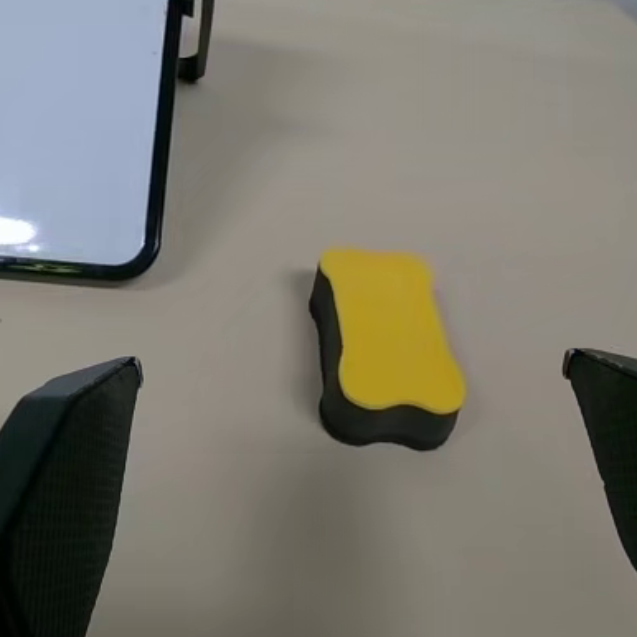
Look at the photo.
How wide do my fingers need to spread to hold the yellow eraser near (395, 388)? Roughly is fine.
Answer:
Looks like 37 millimeters.
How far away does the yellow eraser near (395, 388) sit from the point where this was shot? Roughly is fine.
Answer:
Estimated at 175 millimeters.
